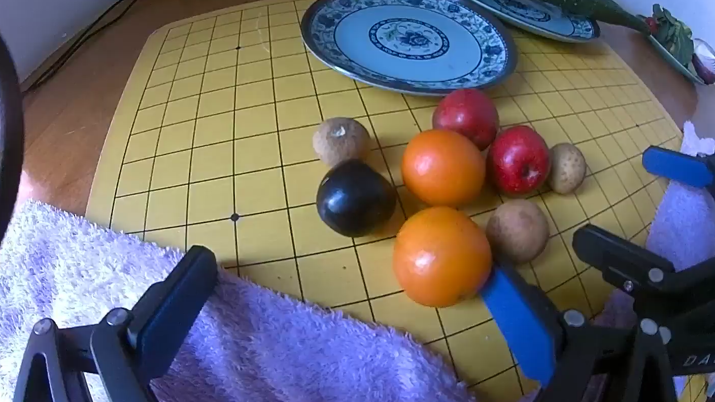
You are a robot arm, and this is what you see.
Measured against the dark plum near (356, 198), the yellow grid board near (206, 129) falls to the left in the image.
the on-screen vertical direction for getting the dark plum near (356, 198) to the empty blue-patterned plate near (489, 37) is up
the depth move for the purple towel near (282, 373) to reach the empty blue-patterned plate near (489, 37), relative to the camera, is farther
Which way the dark plum near (356, 198) moves to reach the empty blue-patterned plate near (489, 37), left or right in the image: right.
If the robot picked up the purple towel near (282, 373), it would carry it to the empty blue-patterned plate near (489, 37) by moving it to the right in the frame.
